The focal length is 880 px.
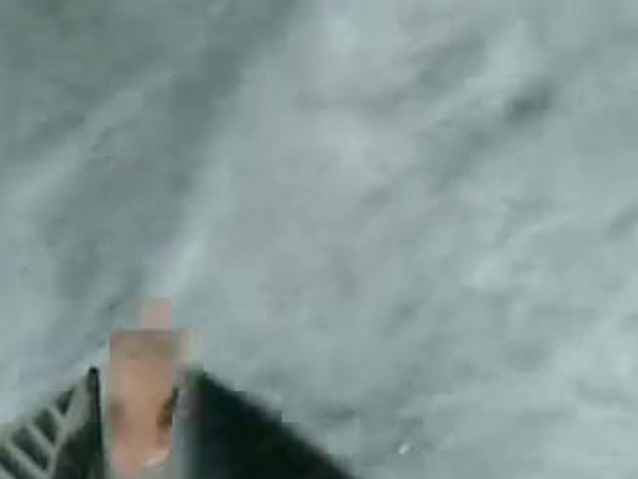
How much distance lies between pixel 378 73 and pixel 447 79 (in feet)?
0.037

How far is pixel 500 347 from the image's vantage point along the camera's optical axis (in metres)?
0.169

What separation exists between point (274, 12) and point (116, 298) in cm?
5.5

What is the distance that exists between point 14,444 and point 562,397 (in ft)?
0.360

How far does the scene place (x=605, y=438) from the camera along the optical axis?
0.181m

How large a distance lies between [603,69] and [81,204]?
8.7cm

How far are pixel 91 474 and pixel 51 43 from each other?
0.065 meters

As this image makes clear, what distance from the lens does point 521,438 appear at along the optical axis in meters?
0.178

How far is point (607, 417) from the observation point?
179 millimetres

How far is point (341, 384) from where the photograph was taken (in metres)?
0.166

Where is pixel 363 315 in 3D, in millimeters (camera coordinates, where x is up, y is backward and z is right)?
(-14, -161, 8)

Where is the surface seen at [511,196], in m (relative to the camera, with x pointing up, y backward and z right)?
(0.007, -0.157, 0.032)

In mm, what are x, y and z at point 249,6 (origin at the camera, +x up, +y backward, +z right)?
(35, -136, -11)

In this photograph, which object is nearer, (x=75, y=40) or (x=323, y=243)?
(x=75, y=40)

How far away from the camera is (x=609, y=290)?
0.168 meters

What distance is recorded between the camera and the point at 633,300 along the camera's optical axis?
17.0 cm

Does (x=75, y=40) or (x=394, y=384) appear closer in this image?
(x=75, y=40)

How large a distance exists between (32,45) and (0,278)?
40mm

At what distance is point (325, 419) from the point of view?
16.9cm

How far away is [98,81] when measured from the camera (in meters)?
0.137
